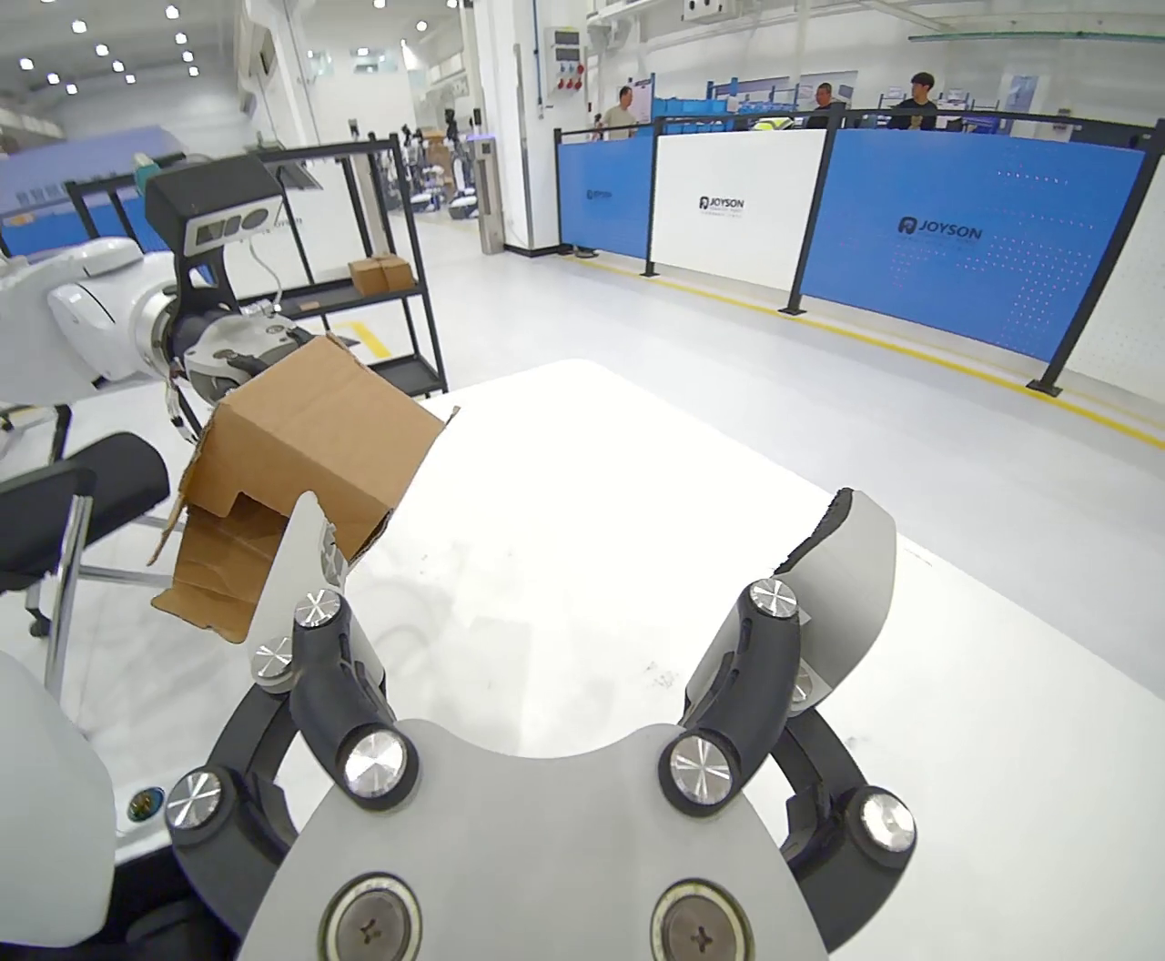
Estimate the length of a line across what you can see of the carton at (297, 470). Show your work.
True span: about 15.4 cm
Endpoints: (200, 627), (363, 366)
Span in pixels = sqrt((363 - 200)^2 + (627 - 366)^2) = 308 px
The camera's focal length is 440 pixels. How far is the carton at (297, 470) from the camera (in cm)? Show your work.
Distance = focal length * true span / span in pixels = 440 * 15.4 / 308 = 22.0 cm
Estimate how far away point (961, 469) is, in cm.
143.1
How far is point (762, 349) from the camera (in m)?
2.320
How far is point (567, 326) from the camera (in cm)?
279.6
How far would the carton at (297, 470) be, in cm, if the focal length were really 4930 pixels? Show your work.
Distance = focal length * true span / span in pixels = 4930 * 15.4 / 308 = 246.5 cm
